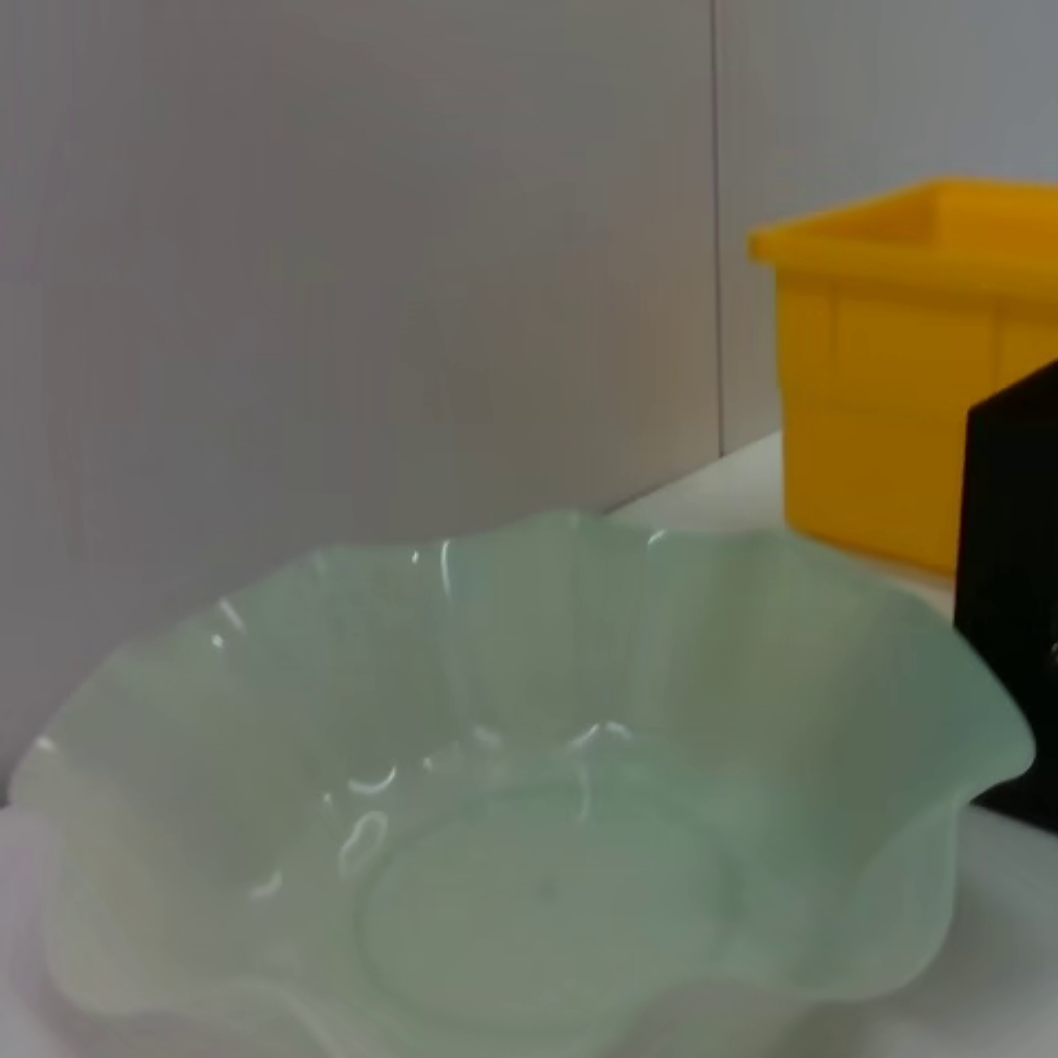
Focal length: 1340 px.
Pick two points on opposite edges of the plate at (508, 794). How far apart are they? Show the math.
Actual size ~ 20.6 cm
Edge pixels: (54, 864), (1022, 716)
Size in pixels = sqrt((1022 - 54)**2 + (864 - 716)**2) = 979 px
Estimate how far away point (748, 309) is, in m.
0.60
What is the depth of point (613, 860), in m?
0.34
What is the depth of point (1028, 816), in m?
0.35
